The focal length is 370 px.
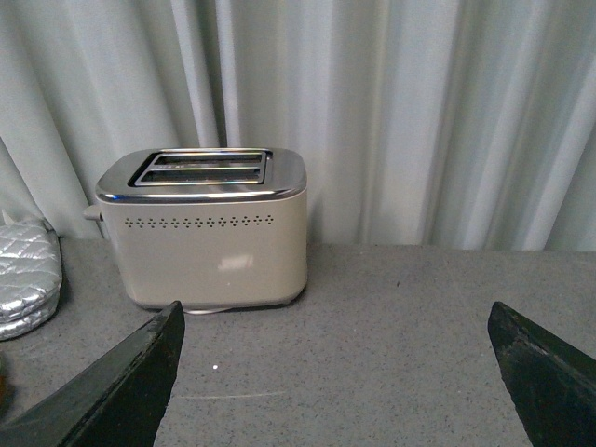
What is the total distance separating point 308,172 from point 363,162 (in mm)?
95

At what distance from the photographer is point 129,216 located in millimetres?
413

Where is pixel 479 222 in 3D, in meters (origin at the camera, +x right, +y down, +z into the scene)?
(0.304, -0.010, 0.622)

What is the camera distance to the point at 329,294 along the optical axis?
0.531 m

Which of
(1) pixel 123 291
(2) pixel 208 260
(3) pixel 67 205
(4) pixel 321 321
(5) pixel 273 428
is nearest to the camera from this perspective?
(5) pixel 273 428

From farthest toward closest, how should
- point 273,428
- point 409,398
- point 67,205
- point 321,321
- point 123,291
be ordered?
point 67,205
point 123,291
point 321,321
point 409,398
point 273,428

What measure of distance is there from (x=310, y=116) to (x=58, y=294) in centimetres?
44.2

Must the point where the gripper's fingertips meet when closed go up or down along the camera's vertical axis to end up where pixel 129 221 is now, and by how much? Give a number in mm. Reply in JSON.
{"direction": "up", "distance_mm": 30}

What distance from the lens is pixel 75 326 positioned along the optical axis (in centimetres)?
48.0

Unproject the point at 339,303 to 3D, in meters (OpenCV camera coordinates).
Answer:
(0.057, 0.104, 0.516)

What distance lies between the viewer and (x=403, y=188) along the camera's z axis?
0.611 meters

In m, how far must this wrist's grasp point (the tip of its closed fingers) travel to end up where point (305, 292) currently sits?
0.439

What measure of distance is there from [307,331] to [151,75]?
1.362 ft

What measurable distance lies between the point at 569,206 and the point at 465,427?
44.6cm

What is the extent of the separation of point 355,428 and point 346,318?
0.499 feet

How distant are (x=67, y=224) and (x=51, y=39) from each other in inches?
11.65

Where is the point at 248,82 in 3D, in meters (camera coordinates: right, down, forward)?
(-0.076, -0.220, 0.557)

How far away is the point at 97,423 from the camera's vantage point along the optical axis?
6.3 centimetres

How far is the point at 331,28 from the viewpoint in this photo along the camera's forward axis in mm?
487

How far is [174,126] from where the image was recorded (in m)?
0.578

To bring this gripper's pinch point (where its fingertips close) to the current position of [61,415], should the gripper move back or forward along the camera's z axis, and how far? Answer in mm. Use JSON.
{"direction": "back", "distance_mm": 39}

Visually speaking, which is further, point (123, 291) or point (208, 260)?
point (123, 291)

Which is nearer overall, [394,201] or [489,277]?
[489,277]

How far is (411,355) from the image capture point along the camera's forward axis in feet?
1.433

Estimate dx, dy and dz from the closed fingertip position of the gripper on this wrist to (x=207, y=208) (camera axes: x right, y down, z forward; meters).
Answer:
(-0.109, -0.044, 0.309)

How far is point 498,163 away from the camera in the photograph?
564 mm

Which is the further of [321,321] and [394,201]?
[394,201]
